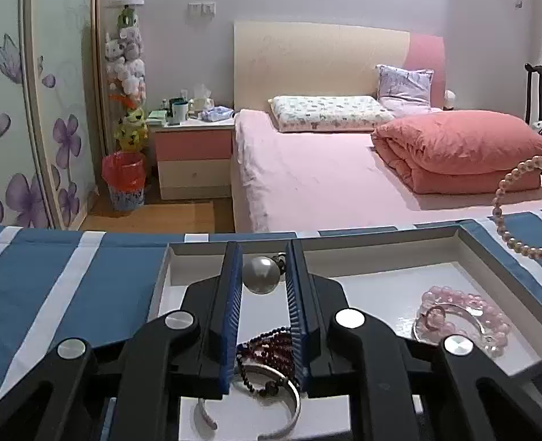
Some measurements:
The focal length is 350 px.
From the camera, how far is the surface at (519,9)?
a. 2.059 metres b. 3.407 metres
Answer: a
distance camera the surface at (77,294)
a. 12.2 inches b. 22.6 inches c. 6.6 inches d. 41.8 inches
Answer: a
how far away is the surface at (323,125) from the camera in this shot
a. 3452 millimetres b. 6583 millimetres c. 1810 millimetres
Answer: c
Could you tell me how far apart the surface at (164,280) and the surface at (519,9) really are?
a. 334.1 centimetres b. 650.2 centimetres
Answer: a
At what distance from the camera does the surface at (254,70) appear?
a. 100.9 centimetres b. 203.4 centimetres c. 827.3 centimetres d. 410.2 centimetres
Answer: b
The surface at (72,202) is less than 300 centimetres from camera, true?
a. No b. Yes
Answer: b
